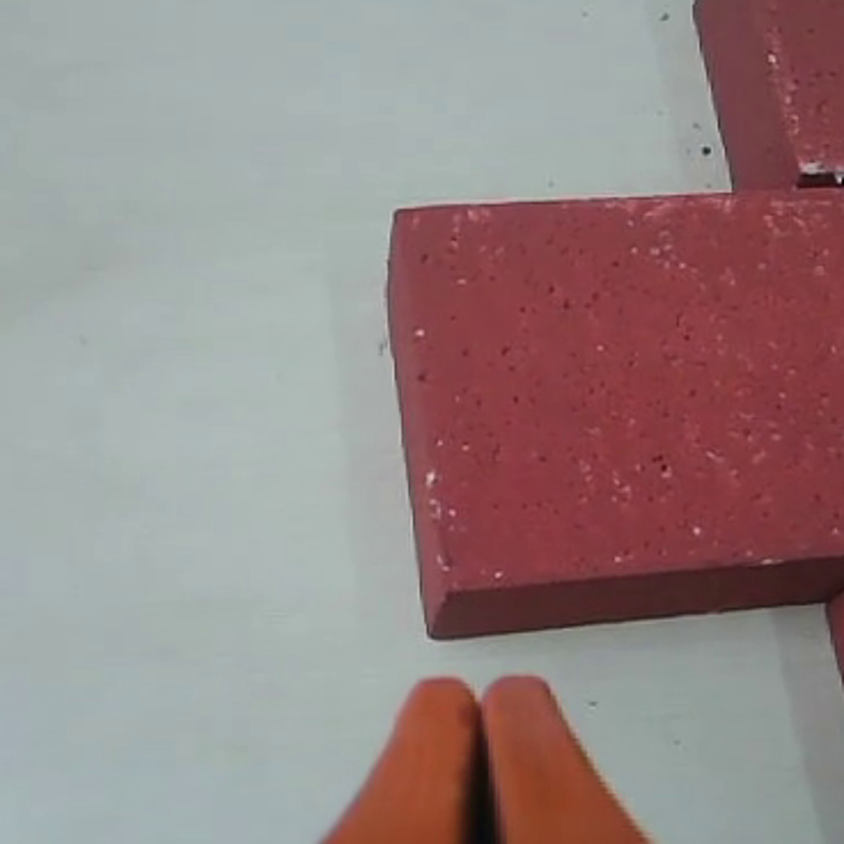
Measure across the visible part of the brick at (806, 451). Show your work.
True span ≈ 12.6 cm
Opposite edges: (781, 194), (821, 600)
Span in pixels = sqrt((821 - 781)^2 + (600 - 194)^2) = 408 px
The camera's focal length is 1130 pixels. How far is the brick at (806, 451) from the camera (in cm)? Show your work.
Distance = focal length * true span / span in pixels = 1130 * 12.6 / 408 = 34.9 cm
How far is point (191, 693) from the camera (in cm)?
31.8
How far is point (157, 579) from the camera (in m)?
0.331
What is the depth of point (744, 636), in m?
0.346
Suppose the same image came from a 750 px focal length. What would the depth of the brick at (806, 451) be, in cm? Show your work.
Distance = focal length * true span / span in pixels = 750 * 12.6 / 408 = 23.2 cm
